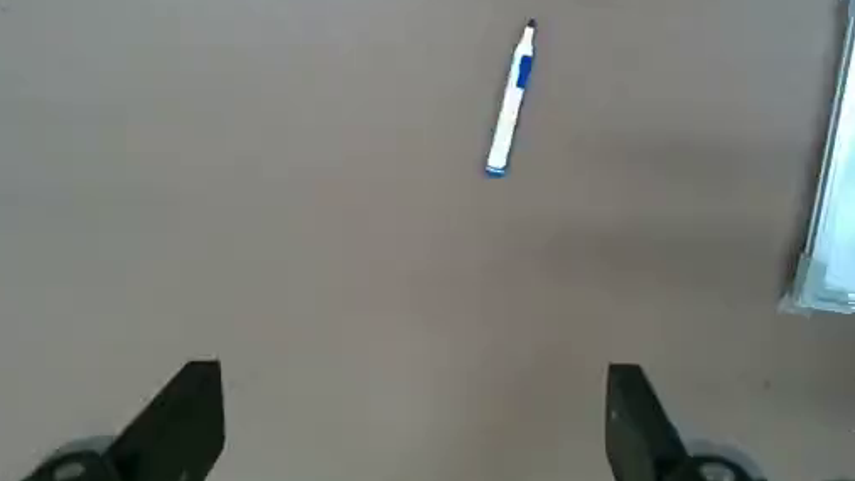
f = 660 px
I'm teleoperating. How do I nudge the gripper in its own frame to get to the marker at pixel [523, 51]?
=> Right by 6.1 centimetres, up by 9.2 centimetres, forward by 41.6 centimetres.
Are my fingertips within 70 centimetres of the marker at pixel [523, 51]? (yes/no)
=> Yes.
